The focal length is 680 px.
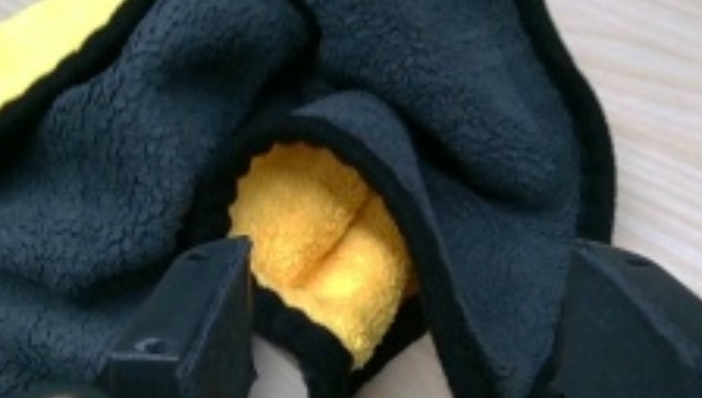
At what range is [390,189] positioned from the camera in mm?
158

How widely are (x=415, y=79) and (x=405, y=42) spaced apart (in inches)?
0.42

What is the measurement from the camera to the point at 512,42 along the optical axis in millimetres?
212

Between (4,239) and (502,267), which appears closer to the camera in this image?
(4,239)

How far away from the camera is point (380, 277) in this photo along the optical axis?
17.6 centimetres

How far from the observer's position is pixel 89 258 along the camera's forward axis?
0.157 meters

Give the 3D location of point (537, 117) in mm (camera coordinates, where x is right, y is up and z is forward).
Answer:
(57, 25, 211)

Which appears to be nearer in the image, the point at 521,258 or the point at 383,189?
the point at 383,189

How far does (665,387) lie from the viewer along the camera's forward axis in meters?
0.074

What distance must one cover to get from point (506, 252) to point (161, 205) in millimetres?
104

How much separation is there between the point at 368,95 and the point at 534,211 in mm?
65

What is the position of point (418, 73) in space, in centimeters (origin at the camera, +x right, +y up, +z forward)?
(1.9, 3.5, 19.5)

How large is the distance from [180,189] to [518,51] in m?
0.114

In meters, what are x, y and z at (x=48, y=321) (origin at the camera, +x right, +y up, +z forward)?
(-0.071, -0.029, 0.156)

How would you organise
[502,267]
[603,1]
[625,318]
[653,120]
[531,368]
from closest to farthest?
[625,318], [531,368], [502,267], [653,120], [603,1]

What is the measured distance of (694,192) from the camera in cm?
22.7

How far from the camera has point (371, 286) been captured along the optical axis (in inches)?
6.82

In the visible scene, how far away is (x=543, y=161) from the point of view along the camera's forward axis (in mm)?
209

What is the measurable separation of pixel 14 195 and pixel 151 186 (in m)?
0.038

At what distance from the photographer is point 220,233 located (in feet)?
0.547

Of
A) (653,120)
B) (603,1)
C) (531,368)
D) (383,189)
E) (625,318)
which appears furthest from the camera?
(603,1)

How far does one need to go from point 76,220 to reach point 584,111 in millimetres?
148

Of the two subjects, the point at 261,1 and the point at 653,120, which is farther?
the point at 653,120
